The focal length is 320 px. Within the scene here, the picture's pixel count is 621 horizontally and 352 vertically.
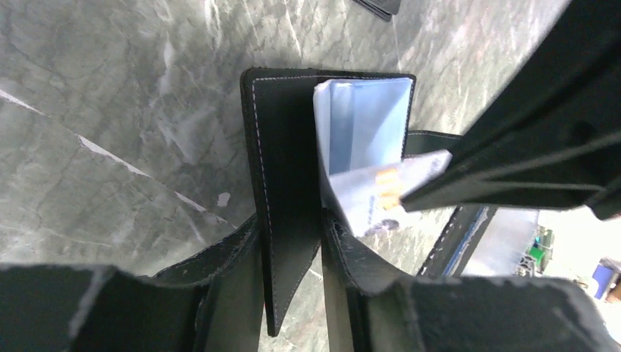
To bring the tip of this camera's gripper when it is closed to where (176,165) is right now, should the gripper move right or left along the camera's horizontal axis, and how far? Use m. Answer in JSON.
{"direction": "left", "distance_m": 0.048}

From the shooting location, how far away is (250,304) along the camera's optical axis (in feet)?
0.314

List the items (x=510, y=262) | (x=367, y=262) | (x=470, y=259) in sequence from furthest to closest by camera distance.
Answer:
(x=510, y=262)
(x=470, y=259)
(x=367, y=262)

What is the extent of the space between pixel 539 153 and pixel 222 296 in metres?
0.117

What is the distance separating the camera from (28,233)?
0.104 metres

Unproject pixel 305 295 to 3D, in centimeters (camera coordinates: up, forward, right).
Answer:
(-8.1, 21.6, -0.3)

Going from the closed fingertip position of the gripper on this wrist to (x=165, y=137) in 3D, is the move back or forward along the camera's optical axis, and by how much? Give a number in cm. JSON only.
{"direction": "back", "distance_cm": 2.7}

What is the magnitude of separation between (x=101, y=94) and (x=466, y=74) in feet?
0.875

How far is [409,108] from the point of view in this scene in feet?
0.695

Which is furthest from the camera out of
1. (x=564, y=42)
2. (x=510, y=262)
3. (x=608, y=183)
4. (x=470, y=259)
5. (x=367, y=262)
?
(x=510, y=262)

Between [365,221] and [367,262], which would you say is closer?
[367,262]

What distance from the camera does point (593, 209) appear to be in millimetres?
143

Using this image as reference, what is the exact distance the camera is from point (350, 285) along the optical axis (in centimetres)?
6.2

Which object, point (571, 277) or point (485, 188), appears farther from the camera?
point (571, 277)

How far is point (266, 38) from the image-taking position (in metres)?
0.137

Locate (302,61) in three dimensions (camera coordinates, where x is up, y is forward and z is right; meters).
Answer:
(0.056, 0.154, -0.003)

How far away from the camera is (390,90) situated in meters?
0.187

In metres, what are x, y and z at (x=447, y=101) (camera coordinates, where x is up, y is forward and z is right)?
(0.063, 0.259, 0.113)

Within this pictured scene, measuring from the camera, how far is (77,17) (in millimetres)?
95

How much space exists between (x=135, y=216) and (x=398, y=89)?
0.509ft

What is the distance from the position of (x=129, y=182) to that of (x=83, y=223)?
0.069 ft

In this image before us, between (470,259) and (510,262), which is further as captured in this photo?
(510,262)

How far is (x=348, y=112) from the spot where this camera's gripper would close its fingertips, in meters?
0.062

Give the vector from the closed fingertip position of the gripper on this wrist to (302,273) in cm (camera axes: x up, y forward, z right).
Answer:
(-2.9, 0.7, 0.3)

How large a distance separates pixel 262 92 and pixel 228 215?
7.4 centimetres

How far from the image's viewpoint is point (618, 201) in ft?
0.431

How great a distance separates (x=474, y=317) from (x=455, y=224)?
36.8cm
